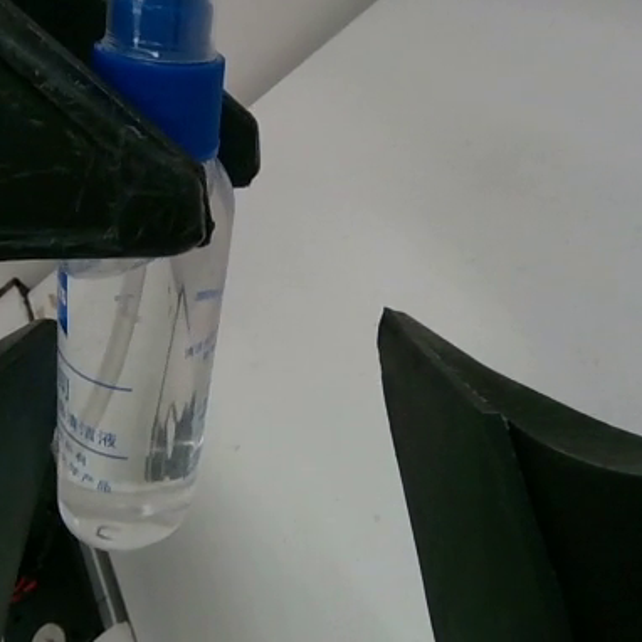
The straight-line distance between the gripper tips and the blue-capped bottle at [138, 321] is 3 cm.
